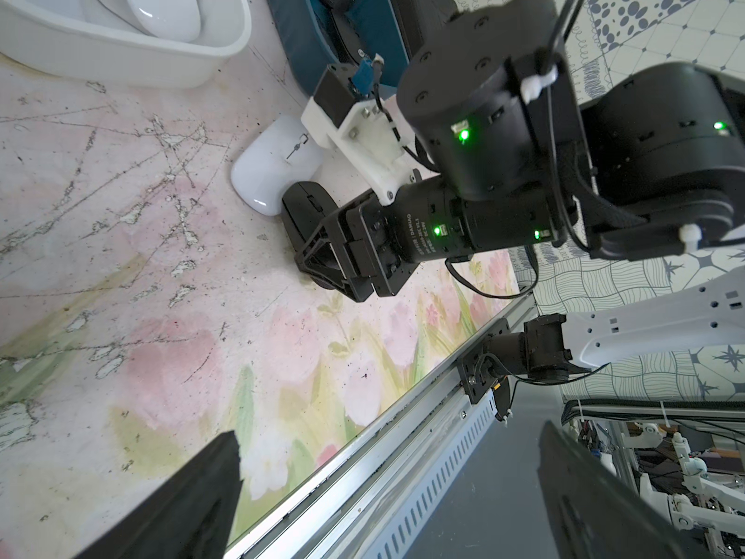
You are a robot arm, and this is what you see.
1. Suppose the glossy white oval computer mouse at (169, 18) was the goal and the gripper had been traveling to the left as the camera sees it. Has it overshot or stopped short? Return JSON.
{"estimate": "stopped short"}
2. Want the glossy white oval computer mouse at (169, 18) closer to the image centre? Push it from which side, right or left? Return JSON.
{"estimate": "left"}
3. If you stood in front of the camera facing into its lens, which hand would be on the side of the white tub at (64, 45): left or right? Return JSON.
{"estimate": "right"}
